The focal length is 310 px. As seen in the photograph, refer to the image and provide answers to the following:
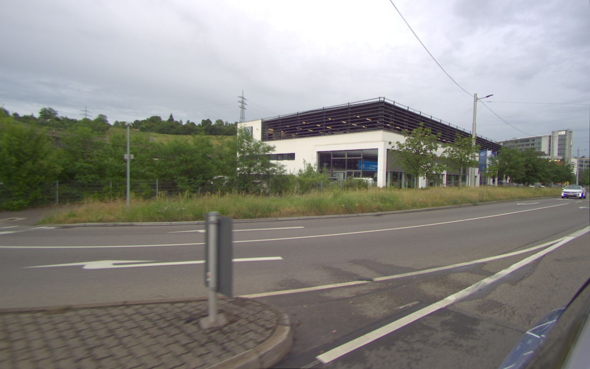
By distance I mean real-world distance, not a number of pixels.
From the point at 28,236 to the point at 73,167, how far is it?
1006 cm

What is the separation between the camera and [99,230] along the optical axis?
10193 millimetres

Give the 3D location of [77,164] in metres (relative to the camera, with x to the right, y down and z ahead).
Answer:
(-11.76, -0.87, 16.83)

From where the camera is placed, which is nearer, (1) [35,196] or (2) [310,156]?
(1) [35,196]

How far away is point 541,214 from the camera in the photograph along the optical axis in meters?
15.2

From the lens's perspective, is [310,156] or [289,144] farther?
[289,144]

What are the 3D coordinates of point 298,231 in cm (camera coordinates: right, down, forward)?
(26, 159, 1008)

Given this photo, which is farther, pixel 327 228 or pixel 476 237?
pixel 327 228

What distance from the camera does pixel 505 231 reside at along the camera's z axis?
986cm

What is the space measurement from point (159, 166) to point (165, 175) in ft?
2.29

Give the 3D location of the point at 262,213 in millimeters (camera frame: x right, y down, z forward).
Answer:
(-1258, 1403, 13546)

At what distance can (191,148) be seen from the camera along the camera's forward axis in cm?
1861

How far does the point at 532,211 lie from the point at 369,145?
27.5 meters

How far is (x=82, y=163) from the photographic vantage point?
1719 centimetres

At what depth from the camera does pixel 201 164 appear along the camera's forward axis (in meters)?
19.2

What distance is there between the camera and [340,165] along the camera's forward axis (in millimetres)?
62929

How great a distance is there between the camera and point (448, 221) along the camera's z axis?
40.7ft

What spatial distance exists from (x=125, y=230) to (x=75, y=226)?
281cm

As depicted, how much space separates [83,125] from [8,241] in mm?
13323

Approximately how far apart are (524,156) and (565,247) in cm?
4741

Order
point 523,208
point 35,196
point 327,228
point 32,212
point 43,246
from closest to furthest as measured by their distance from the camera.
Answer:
point 43,246, point 327,228, point 32,212, point 35,196, point 523,208

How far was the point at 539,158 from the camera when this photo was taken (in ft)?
163

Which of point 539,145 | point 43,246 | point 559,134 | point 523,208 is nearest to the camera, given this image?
point 43,246
